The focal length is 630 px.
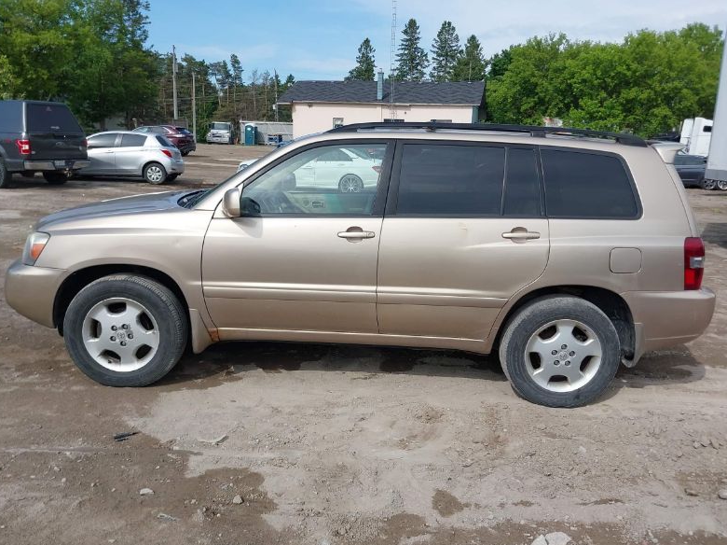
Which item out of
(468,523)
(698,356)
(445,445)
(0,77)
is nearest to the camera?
(468,523)

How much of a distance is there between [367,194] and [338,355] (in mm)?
1520

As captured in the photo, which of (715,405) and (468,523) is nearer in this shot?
(468,523)

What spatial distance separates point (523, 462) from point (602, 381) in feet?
3.26

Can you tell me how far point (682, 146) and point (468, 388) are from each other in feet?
7.47

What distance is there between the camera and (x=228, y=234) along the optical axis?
426 cm

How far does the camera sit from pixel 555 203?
422 cm

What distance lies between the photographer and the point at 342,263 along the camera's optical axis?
165 inches

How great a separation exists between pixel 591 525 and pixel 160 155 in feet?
56.7

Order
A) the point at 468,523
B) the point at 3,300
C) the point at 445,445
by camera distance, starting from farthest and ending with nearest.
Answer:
the point at 3,300 > the point at 445,445 > the point at 468,523

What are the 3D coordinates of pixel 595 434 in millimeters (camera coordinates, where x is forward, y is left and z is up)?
(3946, -1455, -1016)

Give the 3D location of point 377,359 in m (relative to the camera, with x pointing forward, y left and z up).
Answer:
(5.09, -0.12, -0.70)

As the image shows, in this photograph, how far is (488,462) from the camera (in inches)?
142

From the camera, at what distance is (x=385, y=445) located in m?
3.77

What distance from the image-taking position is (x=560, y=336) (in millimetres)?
4209

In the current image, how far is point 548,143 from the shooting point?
4.32 meters

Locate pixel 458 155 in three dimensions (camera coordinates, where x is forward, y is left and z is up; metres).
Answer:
(4.33, -0.65, 0.80)

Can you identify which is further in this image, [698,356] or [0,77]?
[0,77]

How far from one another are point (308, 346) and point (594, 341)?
7.64ft

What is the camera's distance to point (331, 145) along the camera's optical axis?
437 centimetres

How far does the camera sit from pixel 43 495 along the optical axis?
3.20 m

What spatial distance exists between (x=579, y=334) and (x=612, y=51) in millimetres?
39670
